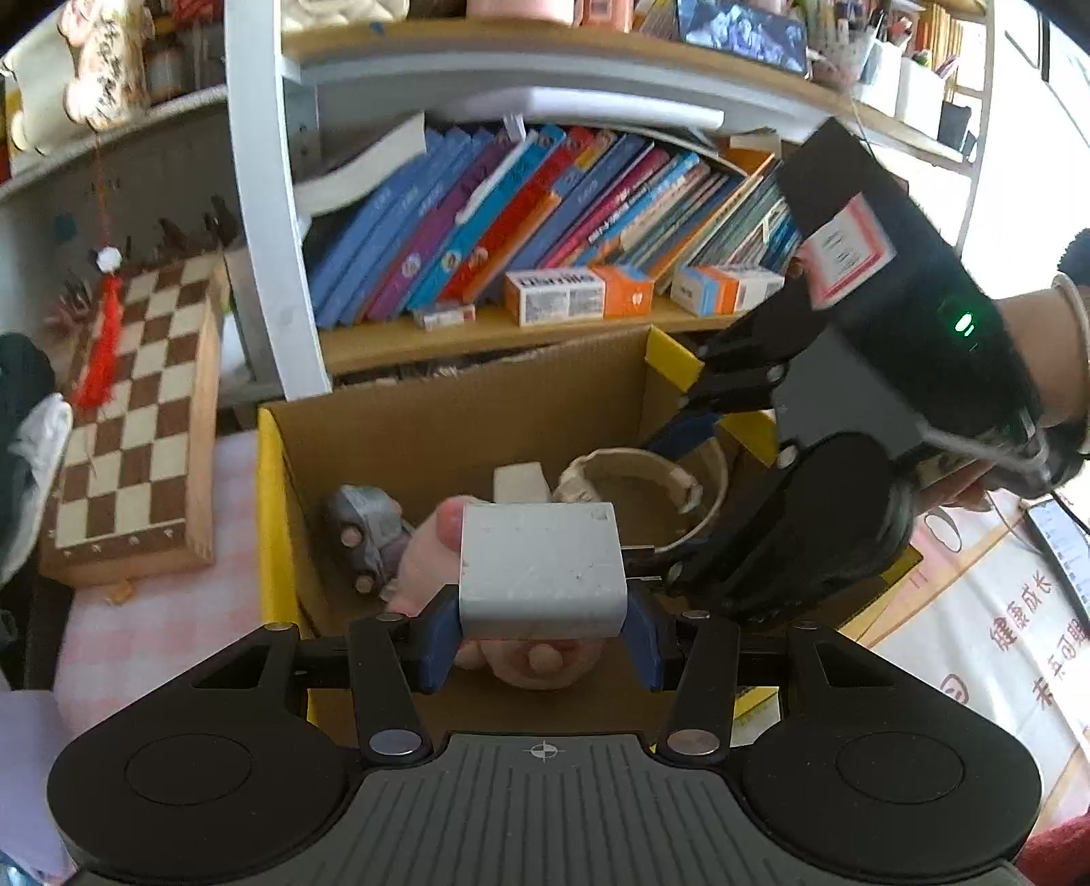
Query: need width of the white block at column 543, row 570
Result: Approx. 4.7cm
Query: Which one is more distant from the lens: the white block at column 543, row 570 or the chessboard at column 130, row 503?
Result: The chessboard
